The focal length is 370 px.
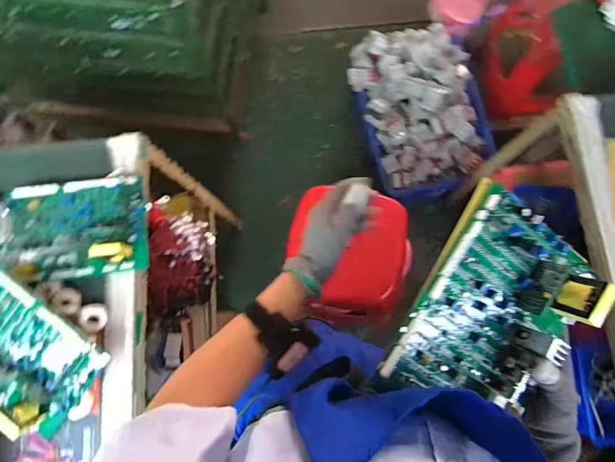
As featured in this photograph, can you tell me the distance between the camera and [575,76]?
2.859ft

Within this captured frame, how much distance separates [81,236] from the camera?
0.690 m

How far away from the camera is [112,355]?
0.662 meters

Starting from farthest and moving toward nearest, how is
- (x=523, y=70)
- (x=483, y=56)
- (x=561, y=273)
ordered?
(x=483, y=56) > (x=523, y=70) > (x=561, y=273)

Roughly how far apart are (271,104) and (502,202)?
123.2cm

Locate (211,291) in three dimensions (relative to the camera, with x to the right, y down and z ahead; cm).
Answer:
(-26.4, 17.0, 107.7)

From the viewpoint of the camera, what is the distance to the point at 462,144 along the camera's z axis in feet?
4.080

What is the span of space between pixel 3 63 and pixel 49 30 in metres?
0.276

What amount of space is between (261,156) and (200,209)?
1.481ft

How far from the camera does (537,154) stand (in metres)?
1.053

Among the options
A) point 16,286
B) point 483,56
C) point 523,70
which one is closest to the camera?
point 16,286

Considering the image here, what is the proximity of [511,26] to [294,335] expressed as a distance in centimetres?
141.2

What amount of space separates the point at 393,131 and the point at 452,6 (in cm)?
66.6

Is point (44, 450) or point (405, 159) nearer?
point (44, 450)

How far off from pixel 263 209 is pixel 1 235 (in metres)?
0.933

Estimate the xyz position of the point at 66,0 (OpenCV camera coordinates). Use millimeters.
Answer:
(-596, -574, 988)

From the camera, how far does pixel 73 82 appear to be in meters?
1.277

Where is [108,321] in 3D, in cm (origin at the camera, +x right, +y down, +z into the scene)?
(-33.9, 15.6, 67.4)

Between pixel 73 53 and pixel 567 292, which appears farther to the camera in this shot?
pixel 73 53

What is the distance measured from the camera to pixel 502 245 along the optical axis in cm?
36.7

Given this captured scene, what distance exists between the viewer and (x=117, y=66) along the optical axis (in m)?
1.192

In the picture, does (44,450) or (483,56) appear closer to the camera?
(44,450)

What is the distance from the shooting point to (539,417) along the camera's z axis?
0.364 metres
